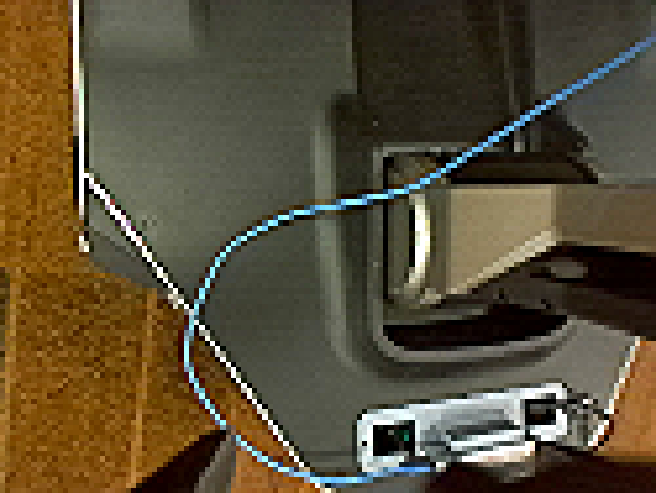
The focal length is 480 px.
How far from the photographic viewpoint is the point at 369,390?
418 mm

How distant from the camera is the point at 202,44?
1.251 feet

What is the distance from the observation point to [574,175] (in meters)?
0.383

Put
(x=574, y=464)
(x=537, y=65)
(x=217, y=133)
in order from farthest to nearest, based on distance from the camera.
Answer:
(x=537, y=65) > (x=217, y=133) > (x=574, y=464)

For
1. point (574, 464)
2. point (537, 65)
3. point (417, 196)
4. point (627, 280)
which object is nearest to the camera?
point (574, 464)

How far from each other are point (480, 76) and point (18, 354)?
0.667m

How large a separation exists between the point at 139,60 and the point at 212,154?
0.093 metres

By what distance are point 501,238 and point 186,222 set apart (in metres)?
0.233

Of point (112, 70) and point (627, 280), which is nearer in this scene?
point (627, 280)

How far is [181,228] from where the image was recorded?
1.226ft

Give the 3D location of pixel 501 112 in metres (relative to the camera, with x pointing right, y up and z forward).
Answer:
(0.175, 0.136, 0.495)

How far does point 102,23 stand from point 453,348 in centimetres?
38.8

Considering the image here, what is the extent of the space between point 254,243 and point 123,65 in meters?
0.174

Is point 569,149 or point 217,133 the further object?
point 569,149

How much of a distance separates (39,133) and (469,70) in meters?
0.529

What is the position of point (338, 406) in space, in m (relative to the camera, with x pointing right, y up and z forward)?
(0.008, -0.138, 0.411)

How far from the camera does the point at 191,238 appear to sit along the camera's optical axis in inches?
14.78

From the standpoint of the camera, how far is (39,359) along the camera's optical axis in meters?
0.627

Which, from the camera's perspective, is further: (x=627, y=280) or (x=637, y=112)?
(x=637, y=112)

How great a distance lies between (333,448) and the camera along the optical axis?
0.415m

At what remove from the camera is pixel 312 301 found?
15.61 inches

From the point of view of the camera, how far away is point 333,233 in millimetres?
393

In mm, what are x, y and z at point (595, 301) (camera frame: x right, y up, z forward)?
(137, -28, 253)
